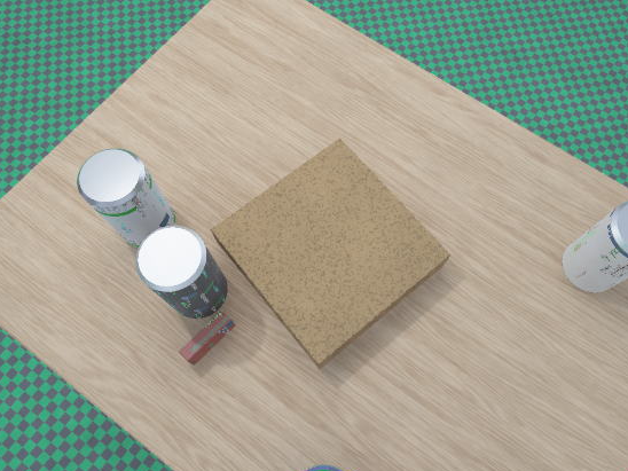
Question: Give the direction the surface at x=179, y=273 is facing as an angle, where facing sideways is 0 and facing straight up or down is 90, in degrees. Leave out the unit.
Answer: 90

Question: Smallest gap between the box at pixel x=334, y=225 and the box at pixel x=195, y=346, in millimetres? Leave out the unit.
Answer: 41

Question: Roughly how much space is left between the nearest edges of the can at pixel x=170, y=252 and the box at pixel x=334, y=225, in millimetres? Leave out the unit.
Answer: 17

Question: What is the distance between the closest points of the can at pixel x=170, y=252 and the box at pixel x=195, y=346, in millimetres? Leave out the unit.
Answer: 12

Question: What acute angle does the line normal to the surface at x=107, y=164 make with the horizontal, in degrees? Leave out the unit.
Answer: 90

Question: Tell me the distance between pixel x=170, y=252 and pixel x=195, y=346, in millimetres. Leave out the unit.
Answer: 116

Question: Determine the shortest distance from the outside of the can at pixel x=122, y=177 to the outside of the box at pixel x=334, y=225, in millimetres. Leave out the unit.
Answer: 54

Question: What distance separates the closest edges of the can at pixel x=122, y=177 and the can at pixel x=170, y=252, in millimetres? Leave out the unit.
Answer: 42

